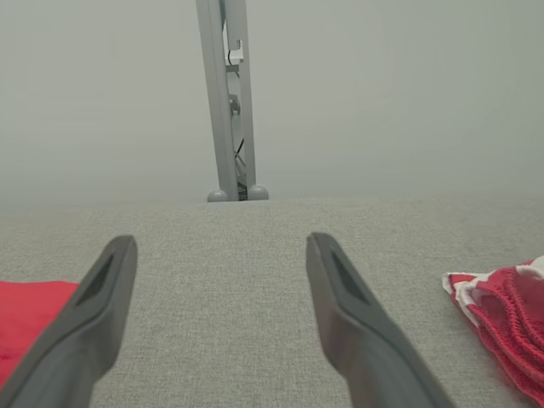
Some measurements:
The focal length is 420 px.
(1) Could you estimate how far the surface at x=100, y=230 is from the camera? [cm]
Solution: 43.5 centimeters.
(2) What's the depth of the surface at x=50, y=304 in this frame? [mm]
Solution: 274 millimeters.
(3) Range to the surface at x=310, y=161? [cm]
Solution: 78.3 centimeters.
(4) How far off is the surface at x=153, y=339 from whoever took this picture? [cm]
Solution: 29.2 centimeters.
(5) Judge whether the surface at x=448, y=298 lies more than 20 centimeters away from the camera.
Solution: Yep.
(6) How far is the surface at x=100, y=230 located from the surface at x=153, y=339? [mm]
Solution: 187 millimeters.
